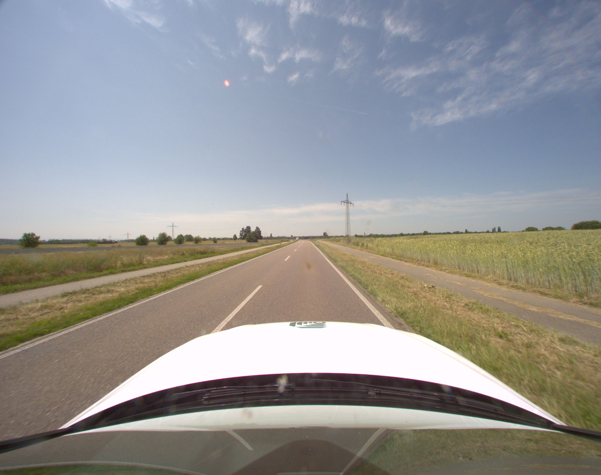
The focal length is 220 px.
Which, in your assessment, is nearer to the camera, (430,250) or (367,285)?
(367,285)

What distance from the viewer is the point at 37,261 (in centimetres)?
1108

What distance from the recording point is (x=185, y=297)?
6091 mm

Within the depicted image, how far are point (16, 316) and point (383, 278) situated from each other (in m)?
10.3

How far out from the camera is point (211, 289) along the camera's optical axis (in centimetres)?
693

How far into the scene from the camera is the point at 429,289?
7.18 metres

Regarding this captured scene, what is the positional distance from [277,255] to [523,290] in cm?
1671

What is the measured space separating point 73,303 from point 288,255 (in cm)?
1482

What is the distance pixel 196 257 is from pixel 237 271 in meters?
13.5

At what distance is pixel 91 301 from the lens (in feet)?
21.6

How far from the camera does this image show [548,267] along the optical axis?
7815 millimetres

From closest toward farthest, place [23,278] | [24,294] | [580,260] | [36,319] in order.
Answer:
[36,319], [580,260], [24,294], [23,278]

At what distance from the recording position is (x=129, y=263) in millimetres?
15309

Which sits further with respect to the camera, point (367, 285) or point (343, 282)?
point (343, 282)

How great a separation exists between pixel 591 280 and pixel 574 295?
1.51 metres

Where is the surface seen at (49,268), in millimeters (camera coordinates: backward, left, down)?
(-10904, 12351, 1545)

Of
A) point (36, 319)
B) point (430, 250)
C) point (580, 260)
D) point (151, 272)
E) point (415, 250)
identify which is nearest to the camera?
point (36, 319)

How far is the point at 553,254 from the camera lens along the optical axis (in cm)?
786

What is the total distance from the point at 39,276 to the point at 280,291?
11895 millimetres

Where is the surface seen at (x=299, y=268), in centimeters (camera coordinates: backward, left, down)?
(-1125, 25, 160)

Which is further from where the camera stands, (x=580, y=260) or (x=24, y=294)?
(x=24, y=294)

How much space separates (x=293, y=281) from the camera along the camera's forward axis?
25.8ft

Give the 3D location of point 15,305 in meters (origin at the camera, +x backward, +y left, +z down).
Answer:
(-6.14, 7.89, 1.87)
